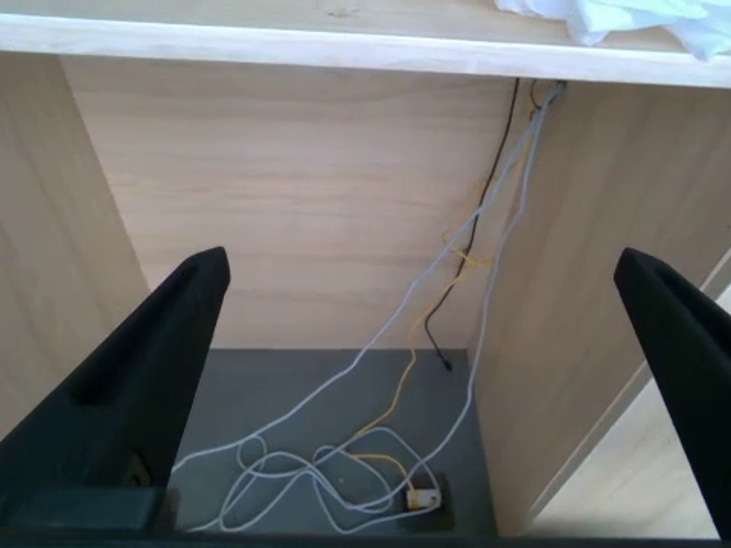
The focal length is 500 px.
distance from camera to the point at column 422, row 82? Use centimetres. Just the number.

80.7

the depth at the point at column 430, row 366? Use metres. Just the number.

1.231

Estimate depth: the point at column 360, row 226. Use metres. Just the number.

0.997

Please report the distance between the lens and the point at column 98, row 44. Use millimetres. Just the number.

253

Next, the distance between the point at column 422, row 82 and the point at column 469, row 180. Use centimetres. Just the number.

20.0

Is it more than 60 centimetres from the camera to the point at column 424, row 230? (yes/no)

Yes.

